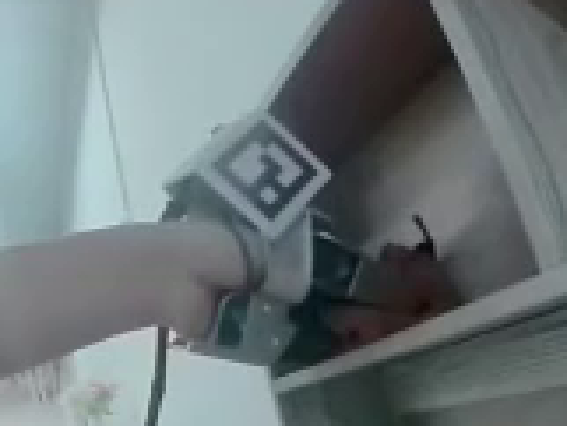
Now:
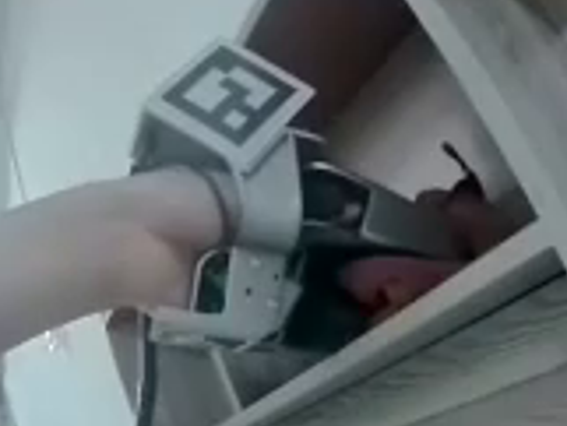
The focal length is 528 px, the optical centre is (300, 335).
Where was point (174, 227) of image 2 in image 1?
moved
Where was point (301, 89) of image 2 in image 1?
moved
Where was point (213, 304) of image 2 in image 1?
moved
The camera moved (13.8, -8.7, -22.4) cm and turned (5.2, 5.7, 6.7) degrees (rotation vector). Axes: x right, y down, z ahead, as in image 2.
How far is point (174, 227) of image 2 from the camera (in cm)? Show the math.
Same point in image 1: it moved, so can't triangulate
Depth by eye ≈ 26.3 cm
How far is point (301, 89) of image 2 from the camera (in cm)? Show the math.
Same point in image 1: it moved, so can't triangulate
Depth by eye ≈ 27.0 cm
